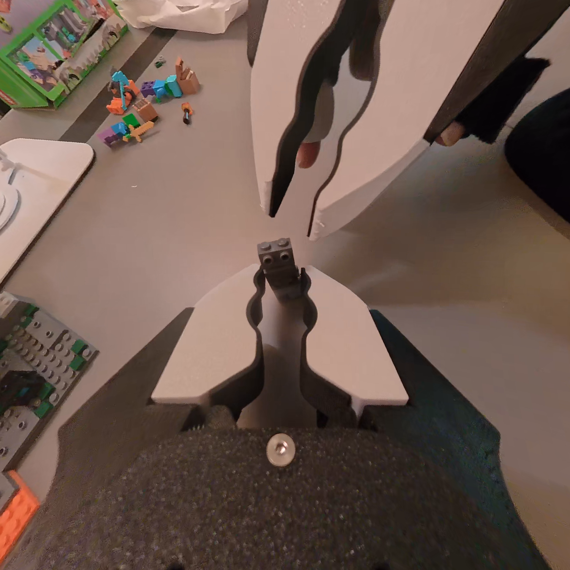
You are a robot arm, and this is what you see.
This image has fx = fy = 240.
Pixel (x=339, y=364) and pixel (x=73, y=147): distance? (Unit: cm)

~36.7 centimeters

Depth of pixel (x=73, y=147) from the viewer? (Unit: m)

~0.269 meters

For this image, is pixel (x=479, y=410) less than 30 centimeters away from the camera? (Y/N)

Y

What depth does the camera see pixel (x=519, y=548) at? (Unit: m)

~0.041 meters

